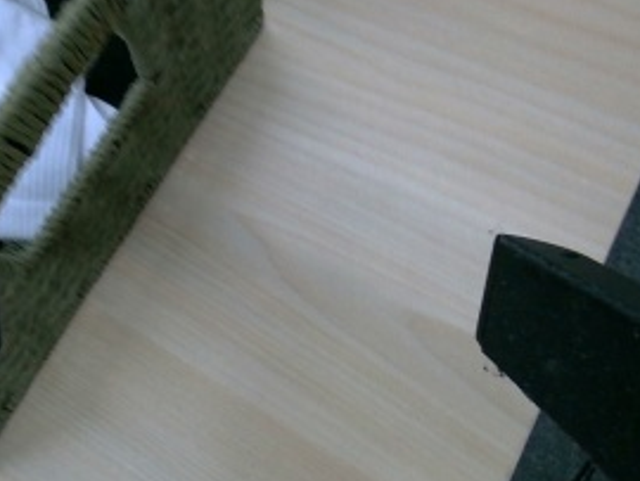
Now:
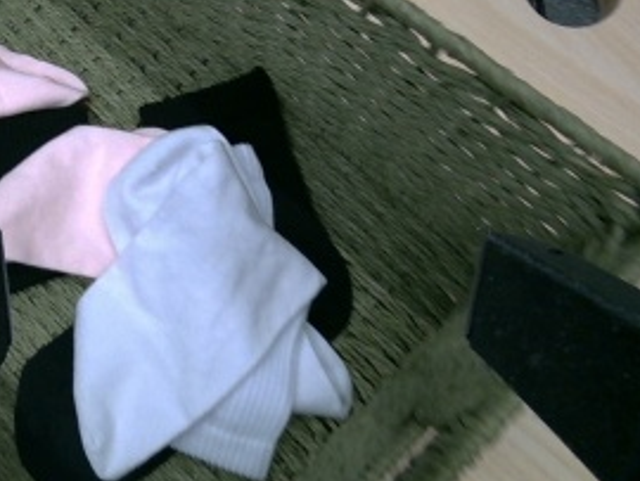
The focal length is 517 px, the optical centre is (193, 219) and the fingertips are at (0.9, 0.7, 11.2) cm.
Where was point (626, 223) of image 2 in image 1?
out of view
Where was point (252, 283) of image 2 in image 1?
[13, 48]
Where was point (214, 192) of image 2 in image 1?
out of view
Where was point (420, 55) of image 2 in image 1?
out of view
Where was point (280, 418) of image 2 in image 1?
[67, 171]
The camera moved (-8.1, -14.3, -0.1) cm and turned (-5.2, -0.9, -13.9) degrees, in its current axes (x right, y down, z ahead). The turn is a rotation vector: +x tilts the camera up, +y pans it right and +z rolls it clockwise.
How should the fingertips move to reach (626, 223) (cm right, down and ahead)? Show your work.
Same point in image 1: out of view, so can't triangulate
Estimated depth: about 15.2 cm
Right of the camera: about 12.9 cm
Down from the camera: about 0.1 cm
Offset = (right, down, depth) - fingertips = (12.9, 0.1, 15.2) - (0.9, 0.7, 11.2) = (12.0, -0.6, 4.0) cm
Between the fingers? no
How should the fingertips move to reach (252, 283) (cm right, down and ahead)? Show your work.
Same point in image 1: (13, 48)
Lens distortion: small
Without the rotation = (13, 48) rotated by (5.2, 0.9, 13.9) degrees = (69, -44)
Parallax in y = -44 - 283 = -327 px
Pixels from centre = -44 - 219 = -263 px
Depth = (focal length * move down - pixels from centre * move ahead) / parallax = (517 * (-14.3) - (-263) * (-0.1)) / (-327) = (-7393.1 - 26.3) / (-327) = -7419.4 / (-327) = 22.7 cm
Right of the camera = (x - centre x) * depth / focal length = (252 - 193) * 22.7 / 517 = 2.6 cm
Down from the camera = (y - centre y) * depth / focal length = (283 - 219) * 22.7 / 517 = 2.8 cm
Offset = (right, down, depth) - fingertips = (2.6, 2.8, 22.7) - (0.9, 0.7, 11.2) = (1.7, 2.1, 11.5) cm
Between the fingers? no
